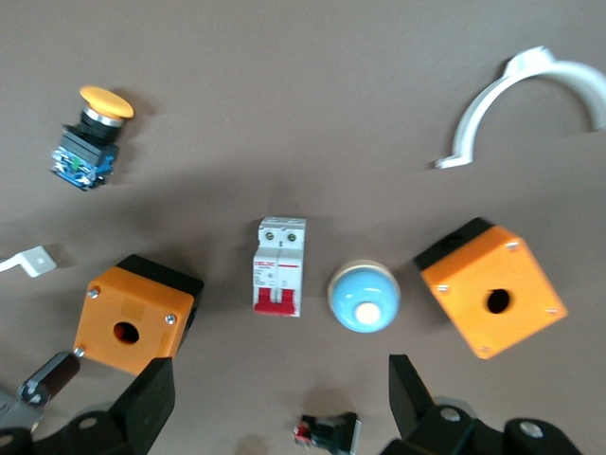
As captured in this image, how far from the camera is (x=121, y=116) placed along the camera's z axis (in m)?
0.291

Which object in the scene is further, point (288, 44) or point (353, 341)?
point (353, 341)

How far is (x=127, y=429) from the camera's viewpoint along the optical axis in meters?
0.112

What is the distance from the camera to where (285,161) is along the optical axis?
1.034 feet

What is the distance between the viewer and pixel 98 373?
388 millimetres

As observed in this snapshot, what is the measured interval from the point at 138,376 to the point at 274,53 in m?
0.254

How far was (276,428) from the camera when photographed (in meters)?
0.397

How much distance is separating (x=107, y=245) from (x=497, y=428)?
17.27 inches

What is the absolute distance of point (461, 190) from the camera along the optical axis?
31.5cm

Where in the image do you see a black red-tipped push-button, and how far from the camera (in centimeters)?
(329,432), 36.6 centimeters

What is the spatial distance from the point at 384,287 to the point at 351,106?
15.2 cm

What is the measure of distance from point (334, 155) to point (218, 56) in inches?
4.87

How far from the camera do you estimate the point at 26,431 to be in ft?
0.327

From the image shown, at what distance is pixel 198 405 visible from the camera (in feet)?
1.287

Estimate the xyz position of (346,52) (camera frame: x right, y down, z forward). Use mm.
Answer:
(32, -140, 289)

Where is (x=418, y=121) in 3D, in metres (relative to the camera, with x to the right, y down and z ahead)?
(0.094, -0.088, 0.301)

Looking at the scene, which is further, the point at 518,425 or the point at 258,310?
the point at 258,310

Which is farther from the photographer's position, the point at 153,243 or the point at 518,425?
the point at 153,243
